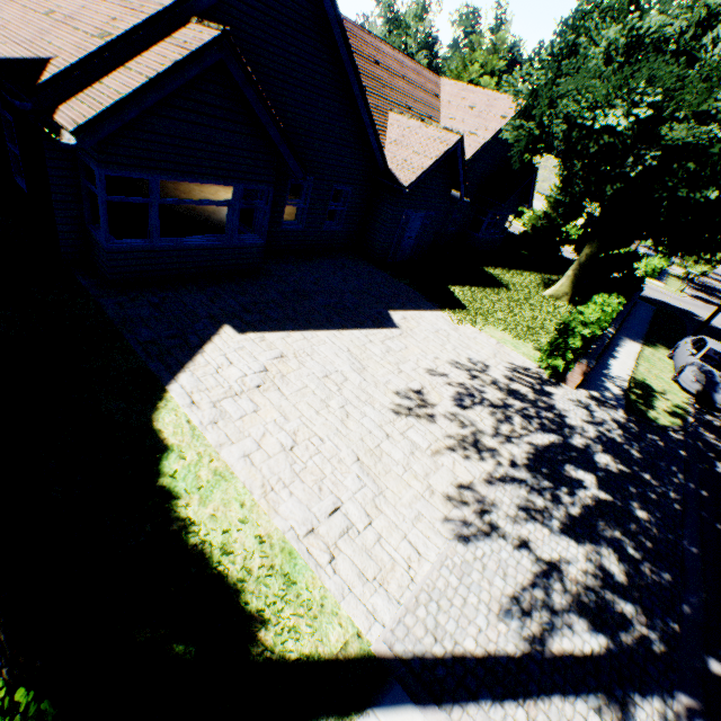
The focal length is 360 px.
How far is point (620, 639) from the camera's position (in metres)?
5.10

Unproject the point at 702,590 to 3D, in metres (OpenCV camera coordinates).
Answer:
(5.94, 4.00, 6.27)

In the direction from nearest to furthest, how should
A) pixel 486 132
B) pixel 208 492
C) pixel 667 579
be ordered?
pixel 208 492
pixel 667 579
pixel 486 132

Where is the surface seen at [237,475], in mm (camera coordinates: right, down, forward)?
(-1866, 1747, 5453)

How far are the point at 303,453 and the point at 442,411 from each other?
3.58 metres

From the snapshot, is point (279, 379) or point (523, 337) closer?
point (279, 379)

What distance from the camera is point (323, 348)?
8.95 m

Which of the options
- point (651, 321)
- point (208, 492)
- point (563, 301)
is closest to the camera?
point (208, 492)

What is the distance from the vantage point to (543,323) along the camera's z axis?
15.4 m

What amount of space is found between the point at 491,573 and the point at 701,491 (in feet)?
23.3

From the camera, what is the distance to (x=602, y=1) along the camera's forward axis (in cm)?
1547

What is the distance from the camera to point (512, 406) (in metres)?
9.38

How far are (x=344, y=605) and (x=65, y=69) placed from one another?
978cm

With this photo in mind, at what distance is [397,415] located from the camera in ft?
25.3

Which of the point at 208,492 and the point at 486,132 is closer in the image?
the point at 208,492

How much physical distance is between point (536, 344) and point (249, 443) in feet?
37.2

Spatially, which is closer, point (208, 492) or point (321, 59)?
point (208, 492)

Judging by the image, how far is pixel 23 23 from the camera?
8.10 m

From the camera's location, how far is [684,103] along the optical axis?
12.5 metres

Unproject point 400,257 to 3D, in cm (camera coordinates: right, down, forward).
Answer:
(187, -482, 1686)

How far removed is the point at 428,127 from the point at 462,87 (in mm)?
8699

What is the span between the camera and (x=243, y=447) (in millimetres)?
5895

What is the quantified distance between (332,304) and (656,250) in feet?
59.6
